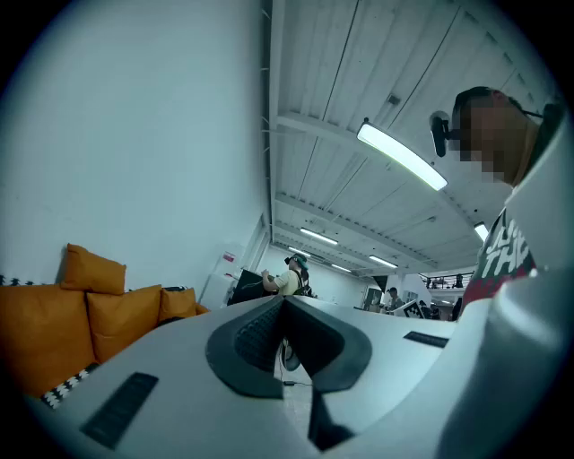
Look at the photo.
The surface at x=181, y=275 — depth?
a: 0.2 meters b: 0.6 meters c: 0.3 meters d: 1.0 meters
d
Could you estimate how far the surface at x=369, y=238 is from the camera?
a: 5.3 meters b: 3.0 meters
b
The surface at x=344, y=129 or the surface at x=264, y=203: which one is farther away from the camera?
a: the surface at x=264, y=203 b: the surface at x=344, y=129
a
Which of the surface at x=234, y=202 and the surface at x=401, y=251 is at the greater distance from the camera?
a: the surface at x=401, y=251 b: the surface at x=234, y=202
a
